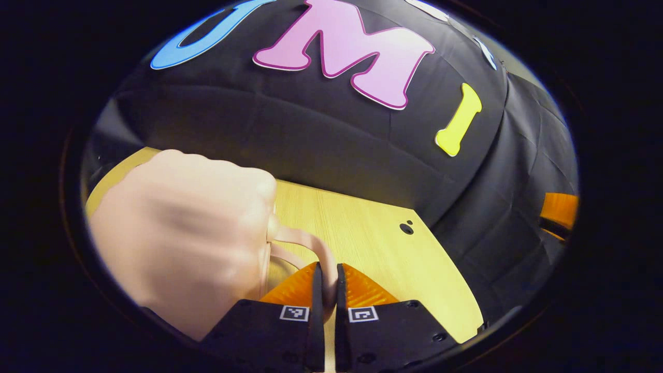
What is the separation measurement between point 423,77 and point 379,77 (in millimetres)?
131

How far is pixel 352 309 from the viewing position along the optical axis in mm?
62

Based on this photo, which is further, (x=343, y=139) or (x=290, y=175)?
(x=290, y=175)

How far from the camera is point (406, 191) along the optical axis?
1.878 ft

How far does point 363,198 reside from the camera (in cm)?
58.0

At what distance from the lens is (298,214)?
405mm

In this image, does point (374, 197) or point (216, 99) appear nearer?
point (216, 99)

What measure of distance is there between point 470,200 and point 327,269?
815 mm

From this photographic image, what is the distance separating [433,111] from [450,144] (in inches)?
6.22

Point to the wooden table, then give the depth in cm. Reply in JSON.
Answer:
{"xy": [373, 248], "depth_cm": 39.0}

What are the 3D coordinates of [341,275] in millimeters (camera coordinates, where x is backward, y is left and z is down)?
(-113, -5, 74)

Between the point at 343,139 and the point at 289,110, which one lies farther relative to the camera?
the point at 343,139

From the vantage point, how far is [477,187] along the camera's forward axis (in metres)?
0.57

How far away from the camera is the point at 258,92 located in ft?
0.89

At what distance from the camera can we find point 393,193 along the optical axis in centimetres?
57.1

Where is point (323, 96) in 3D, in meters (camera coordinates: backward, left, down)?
(-0.303, 0.024, -0.224)

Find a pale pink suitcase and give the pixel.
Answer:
[191, 228]

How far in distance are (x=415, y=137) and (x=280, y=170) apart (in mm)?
392

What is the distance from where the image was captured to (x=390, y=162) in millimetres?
463
